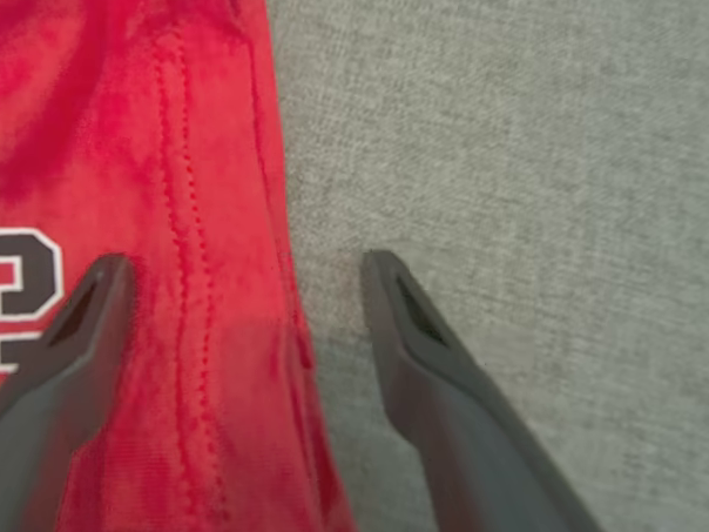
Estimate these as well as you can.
I want to know how far the spot at [112, 183] is from the spot at [166, 281]. I need it in millimeters.
-> 21 mm
I want to know how far the spot at [552, 197] is from the spot at [200, 401].
1) 46 mm 2) 73 mm
-> 2) 73 mm
I want to know how far the spot at [546, 81] is from the spot at [410, 509].
1) 42 mm 2) 84 mm 3) 334 mm 4) 167 mm
-> 2) 84 mm
camera to the spot at [166, 281] distance pls
1) 94 mm 2) 197 mm
-> 1) 94 mm
